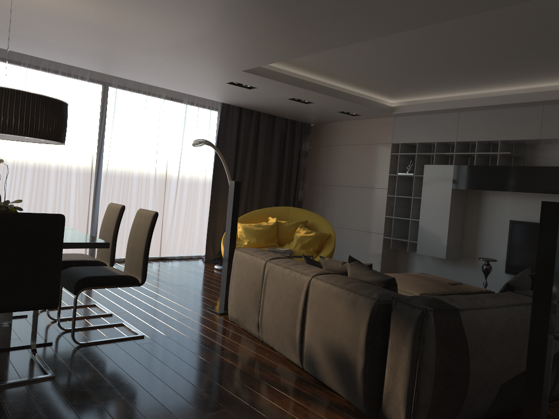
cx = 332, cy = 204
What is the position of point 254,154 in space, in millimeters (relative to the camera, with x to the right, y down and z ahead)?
(-1325, -865, 8201)

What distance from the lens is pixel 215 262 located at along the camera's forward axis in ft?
25.2

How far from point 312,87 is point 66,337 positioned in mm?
3896

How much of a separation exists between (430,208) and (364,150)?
1618 millimetres

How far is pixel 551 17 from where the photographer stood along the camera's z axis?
361 centimetres

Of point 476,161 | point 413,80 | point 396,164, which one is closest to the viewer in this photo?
point 413,80

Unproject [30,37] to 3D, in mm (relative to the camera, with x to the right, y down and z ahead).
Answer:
(-2977, -1646, 4737)

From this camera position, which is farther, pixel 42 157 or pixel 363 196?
pixel 363 196

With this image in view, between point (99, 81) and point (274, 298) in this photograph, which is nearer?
point (274, 298)

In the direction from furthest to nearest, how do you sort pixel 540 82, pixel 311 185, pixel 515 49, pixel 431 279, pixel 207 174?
pixel 311 185 → pixel 207 174 → pixel 540 82 → pixel 431 279 → pixel 515 49

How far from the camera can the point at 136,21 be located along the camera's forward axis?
3.95 meters

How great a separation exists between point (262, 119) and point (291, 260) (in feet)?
15.9

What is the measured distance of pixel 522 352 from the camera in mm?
2789

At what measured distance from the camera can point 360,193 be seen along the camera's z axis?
7.75 meters

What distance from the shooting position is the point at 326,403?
278 centimetres

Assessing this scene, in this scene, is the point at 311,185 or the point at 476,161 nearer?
the point at 476,161

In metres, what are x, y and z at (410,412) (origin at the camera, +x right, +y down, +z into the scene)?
(0.39, 1.04, 2.42)

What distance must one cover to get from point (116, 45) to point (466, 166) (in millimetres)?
4369

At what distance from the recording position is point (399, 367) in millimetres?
2477

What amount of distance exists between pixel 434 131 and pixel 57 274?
17.1ft

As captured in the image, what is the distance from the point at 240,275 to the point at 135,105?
399 centimetres

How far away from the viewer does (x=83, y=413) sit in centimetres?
242

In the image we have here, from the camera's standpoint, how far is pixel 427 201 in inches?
268
